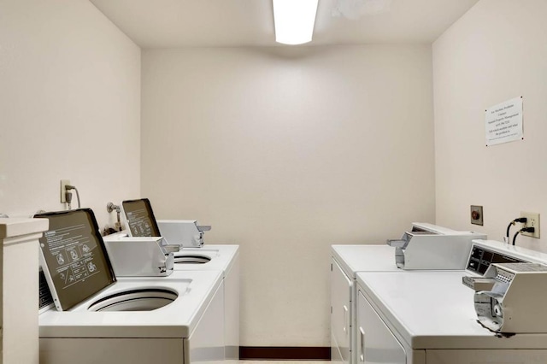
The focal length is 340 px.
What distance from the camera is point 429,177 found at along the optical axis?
267cm

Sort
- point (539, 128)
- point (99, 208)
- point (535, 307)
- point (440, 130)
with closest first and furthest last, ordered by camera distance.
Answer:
1. point (535, 307)
2. point (539, 128)
3. point (99, 208)
4. point (440, 130)

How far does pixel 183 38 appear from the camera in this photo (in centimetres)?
254

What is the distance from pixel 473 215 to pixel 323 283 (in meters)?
1.17

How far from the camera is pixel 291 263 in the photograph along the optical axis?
8.82ft

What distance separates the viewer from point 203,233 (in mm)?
2576

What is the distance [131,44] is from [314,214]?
188 cm

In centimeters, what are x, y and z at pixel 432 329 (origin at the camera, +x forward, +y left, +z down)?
(103, -47, 44)

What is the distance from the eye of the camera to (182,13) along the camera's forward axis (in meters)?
2.15

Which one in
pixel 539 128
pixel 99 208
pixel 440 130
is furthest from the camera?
pixel 440 130

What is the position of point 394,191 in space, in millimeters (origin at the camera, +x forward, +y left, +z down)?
(2664, -938, 76)

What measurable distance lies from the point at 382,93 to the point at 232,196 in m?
1.41

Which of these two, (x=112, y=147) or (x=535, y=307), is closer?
(x=535, y=307)

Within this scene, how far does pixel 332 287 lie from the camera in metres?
2.46

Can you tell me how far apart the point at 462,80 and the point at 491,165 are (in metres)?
0.62

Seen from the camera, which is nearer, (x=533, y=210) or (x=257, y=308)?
(x=533, y=210)

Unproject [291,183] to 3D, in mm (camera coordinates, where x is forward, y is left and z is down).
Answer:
(2684, -137, 10)

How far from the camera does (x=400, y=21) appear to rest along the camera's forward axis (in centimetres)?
228

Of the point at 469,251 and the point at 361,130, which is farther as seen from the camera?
the point at 361,130

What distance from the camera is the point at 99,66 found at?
2115 millimetres

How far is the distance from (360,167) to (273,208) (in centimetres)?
74

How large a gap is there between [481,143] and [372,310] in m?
1.29

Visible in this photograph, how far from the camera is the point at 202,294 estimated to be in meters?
1.38
